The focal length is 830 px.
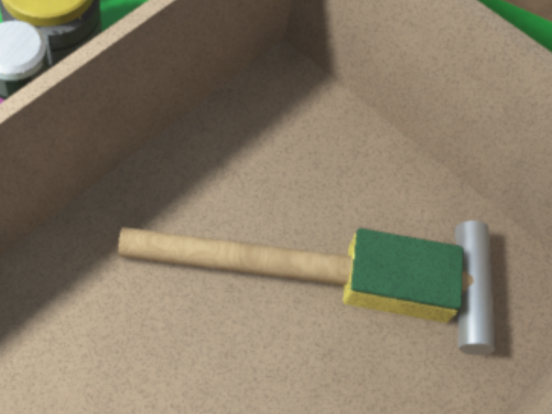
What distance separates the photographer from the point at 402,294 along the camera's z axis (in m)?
0.684

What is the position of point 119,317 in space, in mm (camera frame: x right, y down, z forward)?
(-129, 91, 676)

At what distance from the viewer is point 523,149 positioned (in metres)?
0.709

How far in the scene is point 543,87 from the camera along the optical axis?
65.5cm

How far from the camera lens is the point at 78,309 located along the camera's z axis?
674 millimetres

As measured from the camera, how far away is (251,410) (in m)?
0.655

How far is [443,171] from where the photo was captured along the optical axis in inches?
31.06

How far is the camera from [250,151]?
0.772 m

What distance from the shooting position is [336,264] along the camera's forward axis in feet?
2.295

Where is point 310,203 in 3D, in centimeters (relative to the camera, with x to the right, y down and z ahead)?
(3.0, -0.3, 75.4)

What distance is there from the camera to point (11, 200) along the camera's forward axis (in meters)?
0.638

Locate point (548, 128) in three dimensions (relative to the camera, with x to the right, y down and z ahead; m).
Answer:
(0.204, -0.059, 0.677)
